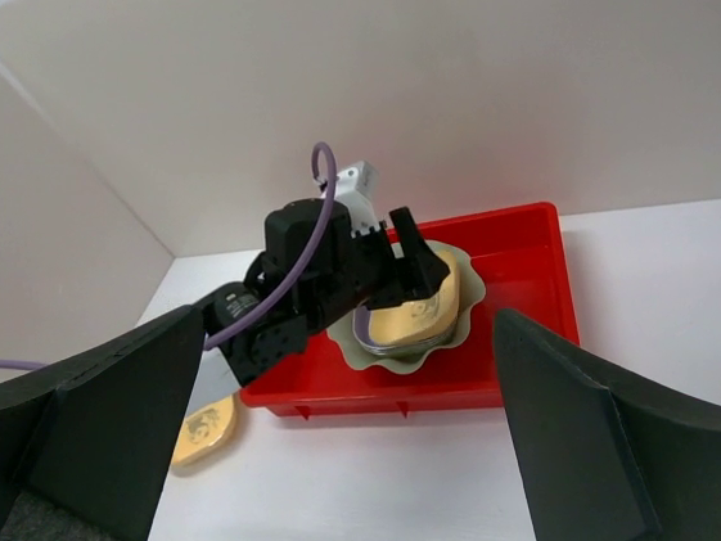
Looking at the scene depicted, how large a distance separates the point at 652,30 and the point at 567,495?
2.021 feet

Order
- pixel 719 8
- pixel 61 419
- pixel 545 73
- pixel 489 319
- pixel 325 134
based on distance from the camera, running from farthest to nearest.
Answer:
pixel 325 134 → pixel 489 319 → pixel 545 73 → pixel 719 8 → pixel 61 419

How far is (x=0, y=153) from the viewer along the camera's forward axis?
31.61 inches

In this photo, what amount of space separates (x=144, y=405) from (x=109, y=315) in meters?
0.954

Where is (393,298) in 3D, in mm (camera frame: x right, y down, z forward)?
(35, 30, 535)

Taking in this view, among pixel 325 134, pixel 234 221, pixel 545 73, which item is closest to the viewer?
pixel 545 73

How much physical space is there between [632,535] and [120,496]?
9.3cm

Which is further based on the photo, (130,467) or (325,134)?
(325,134)

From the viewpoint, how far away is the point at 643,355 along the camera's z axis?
1.952ft

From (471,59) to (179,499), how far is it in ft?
2.307

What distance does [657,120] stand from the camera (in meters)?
0.626

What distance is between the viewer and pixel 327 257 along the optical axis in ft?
1.425

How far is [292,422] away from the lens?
0.720 metres

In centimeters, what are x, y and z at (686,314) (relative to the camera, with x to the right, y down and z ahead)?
(39.7, 5.3, 60.6)

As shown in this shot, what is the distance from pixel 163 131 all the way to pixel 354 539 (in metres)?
0.672

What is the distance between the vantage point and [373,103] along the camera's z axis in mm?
699

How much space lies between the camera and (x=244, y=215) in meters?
0.951

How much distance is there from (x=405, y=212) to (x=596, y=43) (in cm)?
30.9

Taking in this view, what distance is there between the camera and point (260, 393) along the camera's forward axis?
0.695m

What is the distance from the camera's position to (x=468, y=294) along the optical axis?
670 millimetres

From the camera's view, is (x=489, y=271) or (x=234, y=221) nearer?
(x=489, y=271)

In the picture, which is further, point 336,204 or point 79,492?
point 336,204

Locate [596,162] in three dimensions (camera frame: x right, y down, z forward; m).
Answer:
(0.331, -0.151, 0.695)
